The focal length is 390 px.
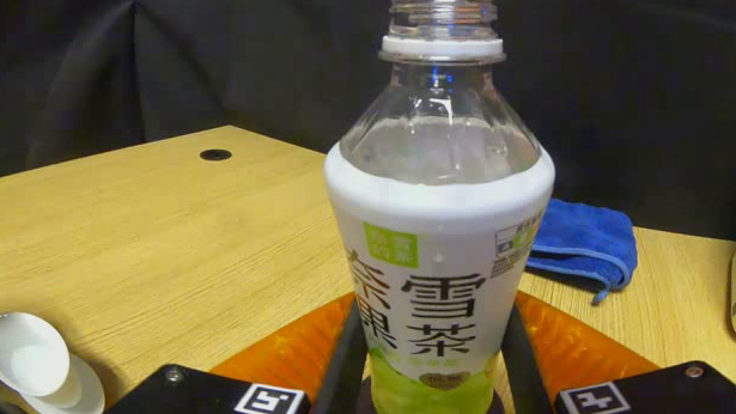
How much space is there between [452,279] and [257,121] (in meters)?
0.647

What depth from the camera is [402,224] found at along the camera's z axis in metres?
0.077

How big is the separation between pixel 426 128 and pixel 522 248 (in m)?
0.040

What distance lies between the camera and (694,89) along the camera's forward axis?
269 millimetres

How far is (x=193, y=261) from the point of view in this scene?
1.168ft

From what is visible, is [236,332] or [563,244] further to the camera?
[563,244]

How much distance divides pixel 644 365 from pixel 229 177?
0.531 m

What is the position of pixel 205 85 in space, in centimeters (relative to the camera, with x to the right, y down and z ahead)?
(-34.6, -26.1, 71.0)

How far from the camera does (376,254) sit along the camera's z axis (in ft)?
0.286

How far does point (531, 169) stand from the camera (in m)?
0.079

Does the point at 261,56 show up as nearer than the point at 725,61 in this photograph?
No

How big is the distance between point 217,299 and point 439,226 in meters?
0.294

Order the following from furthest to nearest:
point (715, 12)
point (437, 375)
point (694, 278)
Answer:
point (694, 278) > point (715, 12) > point (437, 375)

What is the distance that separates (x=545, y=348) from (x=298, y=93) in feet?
1.824

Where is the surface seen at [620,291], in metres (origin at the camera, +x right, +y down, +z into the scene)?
(0.237, 0.108, 0.313)

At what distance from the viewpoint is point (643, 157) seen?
345 mm

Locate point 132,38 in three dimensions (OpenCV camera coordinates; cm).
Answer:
(-60.2, -41.0, 72.7)

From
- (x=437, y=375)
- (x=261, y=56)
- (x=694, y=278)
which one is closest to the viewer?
(x=437, y=375)

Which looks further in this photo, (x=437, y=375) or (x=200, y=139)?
(x=200, y=139)

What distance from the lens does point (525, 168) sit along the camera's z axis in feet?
0.258

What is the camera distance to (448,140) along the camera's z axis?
78 millimetres

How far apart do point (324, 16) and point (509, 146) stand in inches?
19.32

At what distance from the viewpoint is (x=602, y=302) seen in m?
0.304
